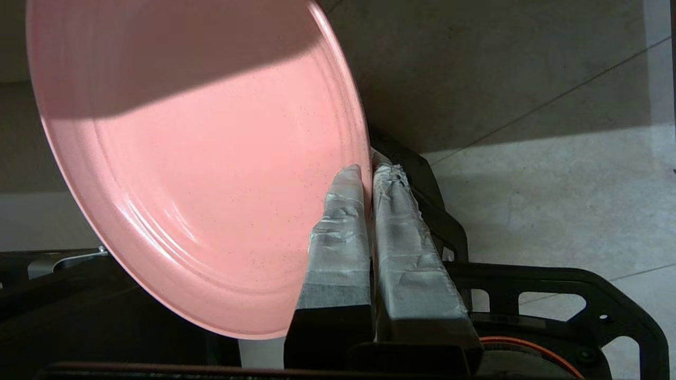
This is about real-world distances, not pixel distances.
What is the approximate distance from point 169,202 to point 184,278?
0.155 feet

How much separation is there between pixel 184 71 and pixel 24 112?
1032mm

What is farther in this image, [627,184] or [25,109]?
[25,109]

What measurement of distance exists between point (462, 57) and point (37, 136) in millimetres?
1062

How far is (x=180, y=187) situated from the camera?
0.201 m

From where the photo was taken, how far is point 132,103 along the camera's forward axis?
0.189 m

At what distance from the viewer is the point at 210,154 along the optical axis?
0.604 ft

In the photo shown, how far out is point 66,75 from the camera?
0.177 meters

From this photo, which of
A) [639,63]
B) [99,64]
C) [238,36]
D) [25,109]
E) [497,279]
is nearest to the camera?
[238,36]

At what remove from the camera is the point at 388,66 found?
60.5 centimetres

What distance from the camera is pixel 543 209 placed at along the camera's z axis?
0.587 m

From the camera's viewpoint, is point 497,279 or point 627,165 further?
point 627,165

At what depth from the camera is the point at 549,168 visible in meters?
0.560

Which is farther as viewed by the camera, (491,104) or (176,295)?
(491,104)

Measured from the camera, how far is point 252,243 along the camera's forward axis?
19.3cm

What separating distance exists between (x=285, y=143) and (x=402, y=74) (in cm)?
49.7

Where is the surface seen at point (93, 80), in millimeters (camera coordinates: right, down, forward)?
(-133, -60, 183)

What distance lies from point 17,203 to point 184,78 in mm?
1001

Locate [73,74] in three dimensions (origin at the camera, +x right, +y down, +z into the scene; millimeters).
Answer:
(-141, -62, 179)

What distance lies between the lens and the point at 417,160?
0.513m

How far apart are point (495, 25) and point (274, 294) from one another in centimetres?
53.6

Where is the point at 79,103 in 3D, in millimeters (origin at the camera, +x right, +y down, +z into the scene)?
(-144, -49, 187)

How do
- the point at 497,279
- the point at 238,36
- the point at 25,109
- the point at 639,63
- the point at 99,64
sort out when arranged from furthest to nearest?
the point at 25,109 > the point at 639,63 > the point at 497,279 > the point at 99,64 > the point at 238,36
